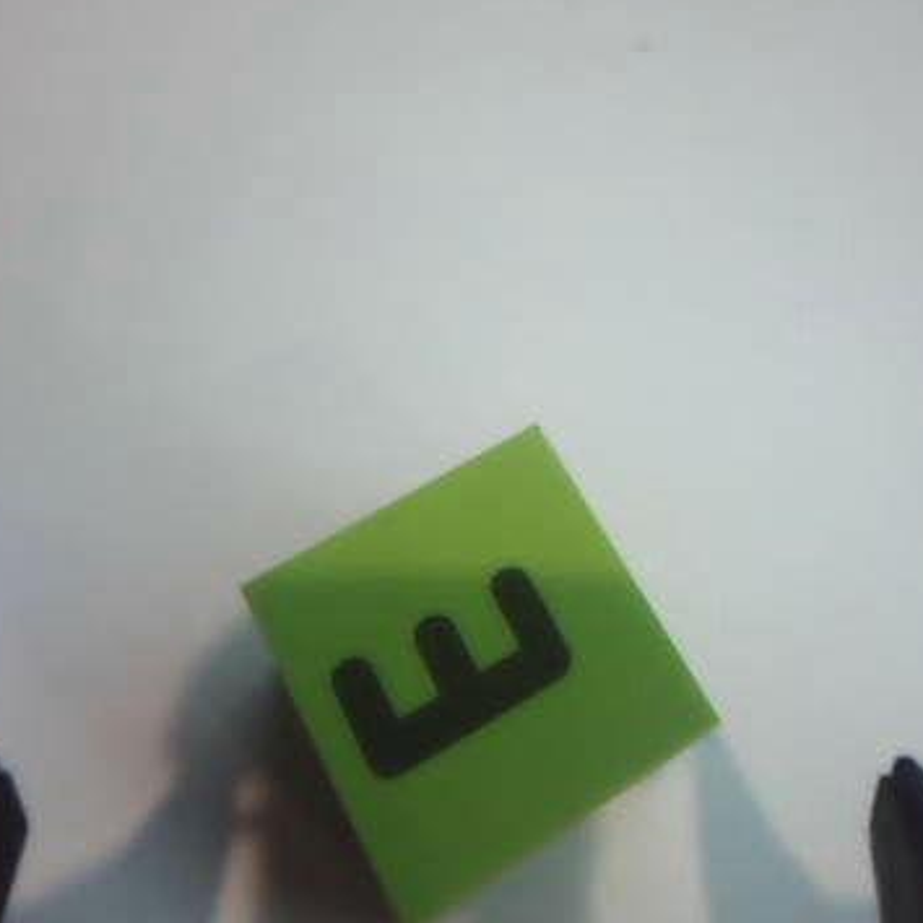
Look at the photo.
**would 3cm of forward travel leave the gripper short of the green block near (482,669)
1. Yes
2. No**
1. Yes

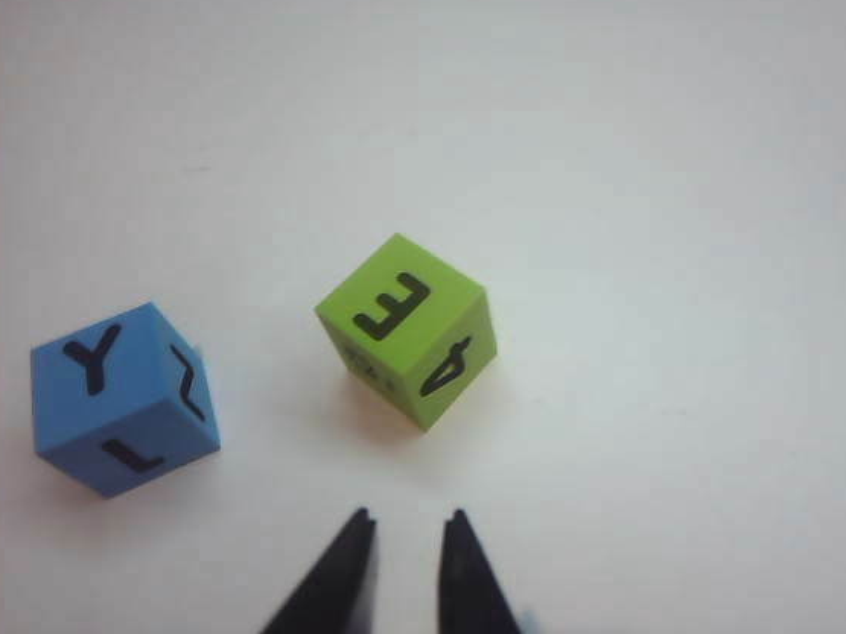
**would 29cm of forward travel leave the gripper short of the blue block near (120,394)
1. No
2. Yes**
1. No

